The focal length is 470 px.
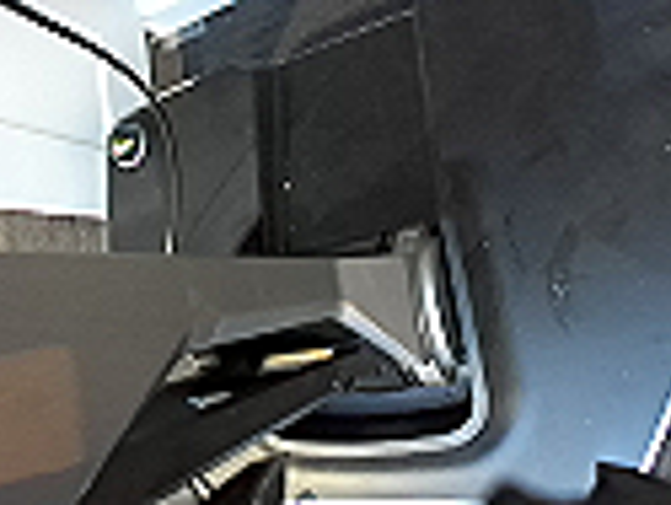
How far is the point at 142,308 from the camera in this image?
5.38 inches

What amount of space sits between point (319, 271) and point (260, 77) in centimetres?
37.0

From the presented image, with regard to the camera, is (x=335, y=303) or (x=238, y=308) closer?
(x=238, y=308)

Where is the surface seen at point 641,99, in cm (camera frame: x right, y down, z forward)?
(23.6, -11.8, 35.0)

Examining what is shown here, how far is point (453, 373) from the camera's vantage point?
34.8cm

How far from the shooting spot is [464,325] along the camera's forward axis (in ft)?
1.16

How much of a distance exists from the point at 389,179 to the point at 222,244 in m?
0.19

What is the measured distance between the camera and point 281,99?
546 millimetres

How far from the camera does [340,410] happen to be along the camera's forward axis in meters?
0.46

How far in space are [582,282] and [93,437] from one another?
0.34 metres

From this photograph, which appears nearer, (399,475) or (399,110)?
(399,475)

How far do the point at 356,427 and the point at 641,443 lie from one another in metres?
0.23

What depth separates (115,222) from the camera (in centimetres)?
57.9

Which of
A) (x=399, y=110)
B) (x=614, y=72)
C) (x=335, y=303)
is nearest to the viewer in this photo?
(x=335, y=303)

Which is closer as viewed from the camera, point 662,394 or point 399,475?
point 662,394

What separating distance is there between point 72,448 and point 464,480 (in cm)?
33.1

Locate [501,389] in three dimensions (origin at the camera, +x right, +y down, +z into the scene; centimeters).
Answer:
(13.2, 10.8, 36.3)

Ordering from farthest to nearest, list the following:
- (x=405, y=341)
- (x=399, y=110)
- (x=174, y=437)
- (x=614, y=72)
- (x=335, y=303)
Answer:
(x=399, y=110) > (x=614, y=72) > (x=405, y=341) > (x=335, y=303) > (x=174, y=437)

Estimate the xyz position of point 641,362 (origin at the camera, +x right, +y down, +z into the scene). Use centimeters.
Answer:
(22.0, 7.9, 32.5)

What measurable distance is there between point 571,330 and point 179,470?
30.3 cm

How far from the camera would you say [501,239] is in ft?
1.25

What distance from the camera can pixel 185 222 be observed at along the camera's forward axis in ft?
1.74

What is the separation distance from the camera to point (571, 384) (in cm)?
34.3
